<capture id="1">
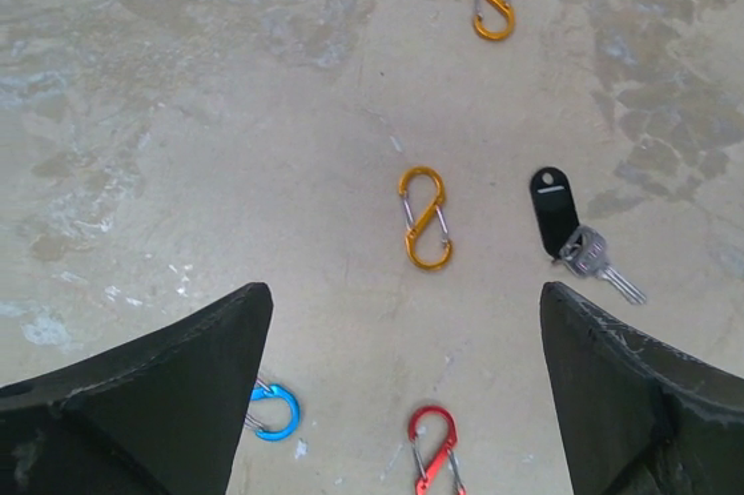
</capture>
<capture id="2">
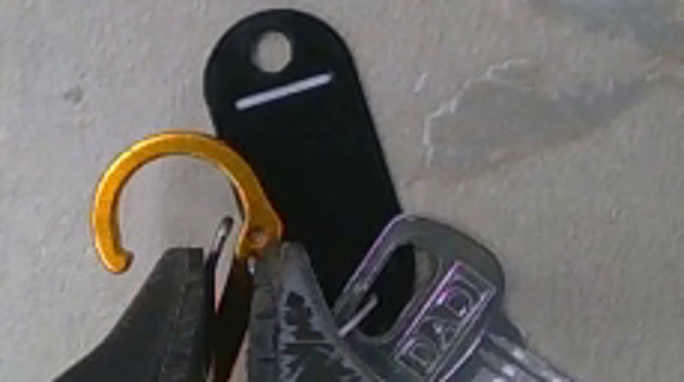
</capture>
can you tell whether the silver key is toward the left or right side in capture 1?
right
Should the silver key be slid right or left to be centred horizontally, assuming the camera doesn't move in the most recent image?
left
